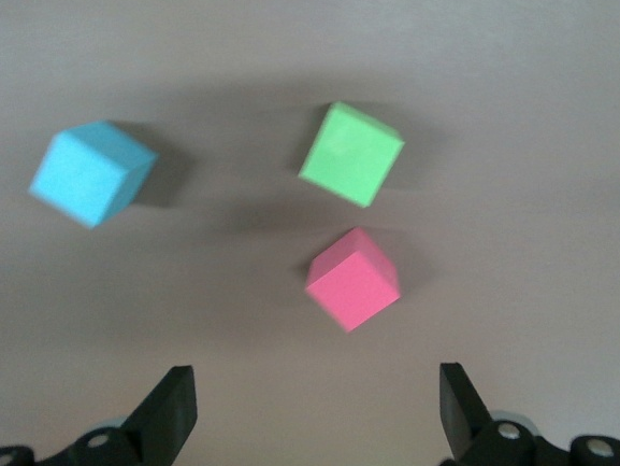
<question>Which should a helper touch first if told to work through the objects from right to left in this photo, the blue block at 94,170 or the green block at 355,152?</question>
<answer>The green block</answer>
<question>Spin the picture half a turn in its own plane. Which side of the green block at 355,152 is the blue block at 94,170 on then, right or left?</question>
<answer>Right</answer>
